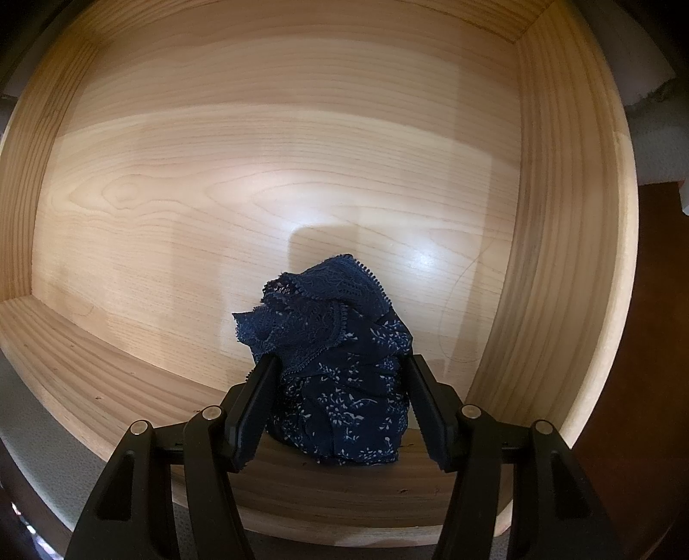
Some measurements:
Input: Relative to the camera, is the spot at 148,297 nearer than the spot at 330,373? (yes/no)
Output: No.
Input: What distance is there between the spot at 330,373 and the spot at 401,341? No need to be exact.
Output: 32 millimeters.
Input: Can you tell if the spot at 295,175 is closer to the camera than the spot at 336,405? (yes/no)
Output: No.
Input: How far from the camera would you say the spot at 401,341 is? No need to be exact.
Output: 106 millimeters.
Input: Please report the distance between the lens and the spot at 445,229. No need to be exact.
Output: 129 millimeters.
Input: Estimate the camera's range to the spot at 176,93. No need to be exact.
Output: 111 millimeters.
